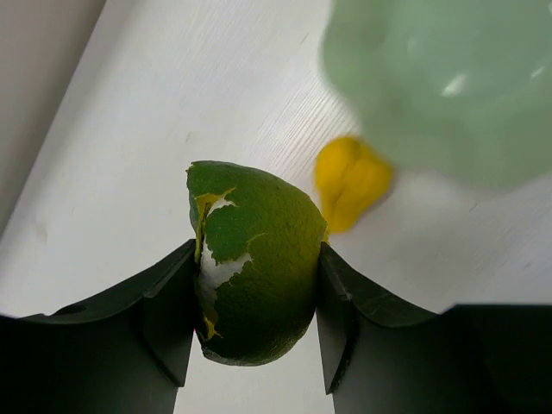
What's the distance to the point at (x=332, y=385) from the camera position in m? 0.100 metres.
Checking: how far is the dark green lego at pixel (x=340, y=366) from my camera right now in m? Not in frame.
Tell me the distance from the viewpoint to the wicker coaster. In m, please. No wicker coaster in this image.
